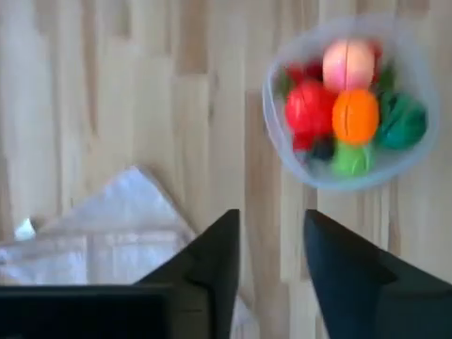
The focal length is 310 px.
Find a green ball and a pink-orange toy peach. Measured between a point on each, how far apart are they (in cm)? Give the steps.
Green ball: at (403, 116), depth ~ 30.1 cm
Pink-orange toy peach: at (348, 59), depth ~ 30.0 cm
Difference across the image ~ 7.8 cm
Depth difference = 30.1 - 30.0 = 0.1 cm
Distance = sqrt(difference across the image**2 + depth difference**2) = sqrt(7.8**2 + 0.1**2) = 7.8 cm
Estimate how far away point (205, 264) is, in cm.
6.6
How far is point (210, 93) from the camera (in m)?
0.37
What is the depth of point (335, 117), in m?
0.30
